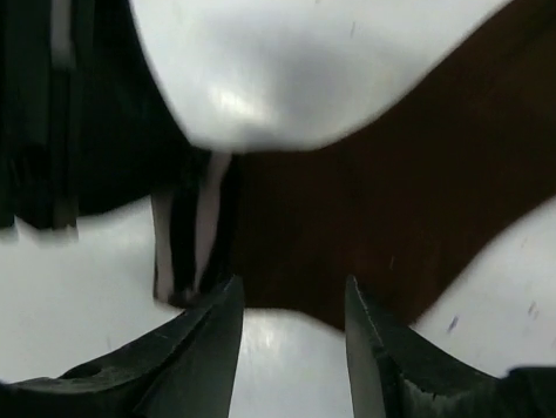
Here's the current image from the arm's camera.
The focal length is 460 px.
Prompt: how far between the point at (41, 5) and the point at (321, 352)
A) 42.7 cm B) 16.6 cm C) 26.6 cm D) 10.4 cm
Response: B)

Prompt: What distance separates the point at (321, 352) from the camera?
A) 20.9 cm B) 12.7 cm C) 7.7 cm D) 4.7 cm
Response: A)

Prompt: Where along the depth axis is the point at (41, 5), counting from the camera?
A) 11.3 cm B) 22.3 cm C) 2.9 cm D) 5.7 cm
Response: A)

Prompt: Has the point at (299, 243) got more than 30 cm of space between it and the camera?
A) No B) Yes
Response: A)

Prompt: how far past the point at (470, 369) is the point at (141, 12), depth-wise
A) 33.1 cm B) 19.2 cm
Response: B)

Prompt: What's the distance to the point at (68, 136) from the camera position?
A) 6.5 cm B) 13.3 cm C) 54.6 cm D) 26.9 cm
Response: B)

Prompt: What's the camera's distance to the point at (506, 328)?
A) 18.9 cm B) 10.0 cm
Response: A)

Prompt: Compute the norm of the vector from the point at (470, 369) to the point at (299, 243).
A) 10.0 cm B) 4.8 cm C) 14.4 cm D) 6.9 cm
Response: C)

